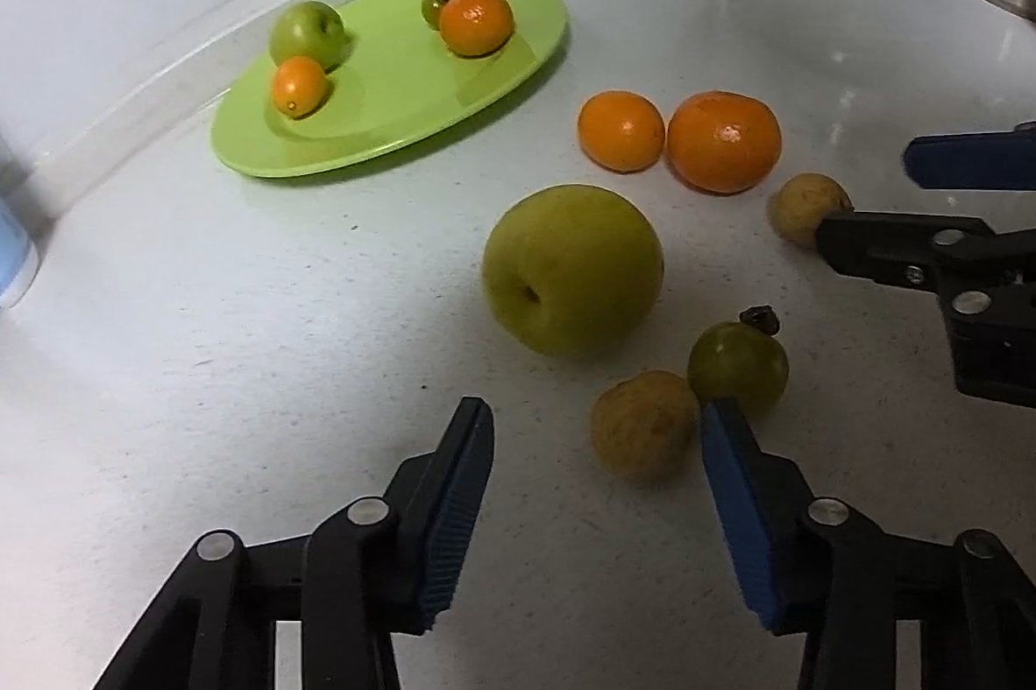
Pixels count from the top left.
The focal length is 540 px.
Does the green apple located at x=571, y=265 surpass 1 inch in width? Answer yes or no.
Yes

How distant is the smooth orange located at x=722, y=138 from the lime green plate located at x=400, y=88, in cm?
Around 18.6 centimetres

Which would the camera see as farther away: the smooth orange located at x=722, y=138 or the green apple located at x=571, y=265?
The smooth orange

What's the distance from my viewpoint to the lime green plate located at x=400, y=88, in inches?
Around 10.7 inches

